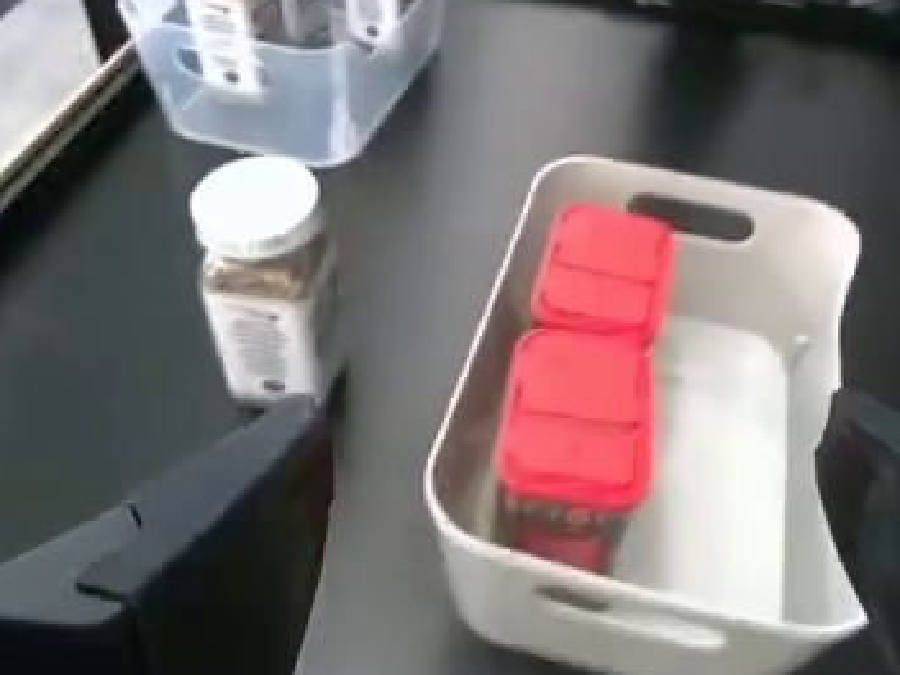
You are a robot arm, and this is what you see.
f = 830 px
- Looking at the picture, would you say the red blocky spice container at pixel <578, 411> is left or right of the white-lidded jar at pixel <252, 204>?
- right
- Is a 8 cm forward movement of the gripper going to overshoot the white-lidded jar with the fingertips? Yes or no?
- no
- Along the gripper's pointing axis, does a displacement of 40 cm bring the fingertips beyond the plane level with the red blocky spice container at pixel <578, 411>? Yes or no?
- yes
